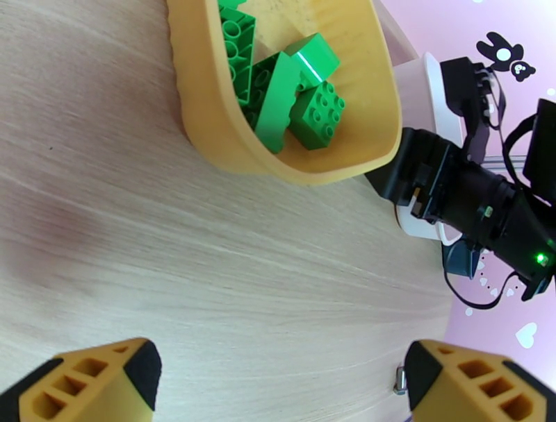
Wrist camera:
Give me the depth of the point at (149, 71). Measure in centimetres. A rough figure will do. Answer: 14 centimeters.
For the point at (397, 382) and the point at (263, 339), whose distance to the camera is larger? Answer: The point at (397, 382).
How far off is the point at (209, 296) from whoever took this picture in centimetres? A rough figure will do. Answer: 17 centimeters.
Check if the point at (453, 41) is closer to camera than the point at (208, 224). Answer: No.
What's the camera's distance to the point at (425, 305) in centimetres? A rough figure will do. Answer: 44 centimeters.
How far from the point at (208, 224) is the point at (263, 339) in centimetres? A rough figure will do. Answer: 9 centimeters.
